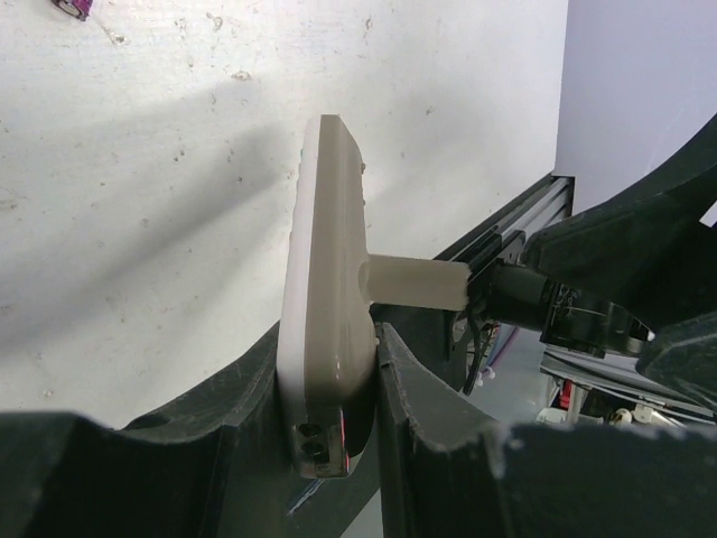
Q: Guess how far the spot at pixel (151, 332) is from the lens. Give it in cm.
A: 20.3 centimeters
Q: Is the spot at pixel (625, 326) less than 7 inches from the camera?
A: No
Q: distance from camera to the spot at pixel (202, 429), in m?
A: 0.068 meters
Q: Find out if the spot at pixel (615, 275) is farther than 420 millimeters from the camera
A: No
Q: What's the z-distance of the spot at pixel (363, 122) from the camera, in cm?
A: 29.5 centimeters
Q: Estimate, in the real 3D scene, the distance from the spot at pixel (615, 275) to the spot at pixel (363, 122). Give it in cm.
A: 16.6 centimeters
